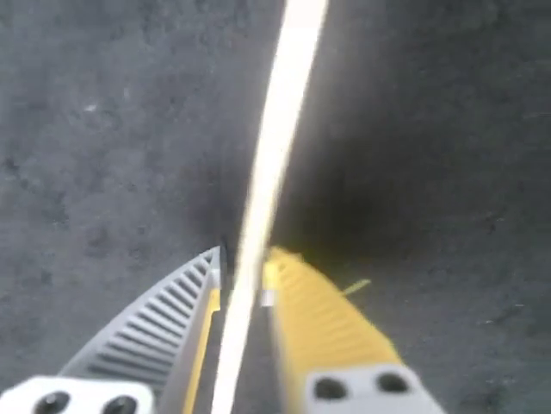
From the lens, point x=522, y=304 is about 12.9 cm away.
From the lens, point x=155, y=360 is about 8.4 cm away.
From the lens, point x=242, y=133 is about 10.1 cm away.
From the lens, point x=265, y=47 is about 9.2 cm away.
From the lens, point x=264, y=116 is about 9.9 cm away.
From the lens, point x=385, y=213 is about 11.3 cm away.
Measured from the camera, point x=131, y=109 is 9.7 cm away.
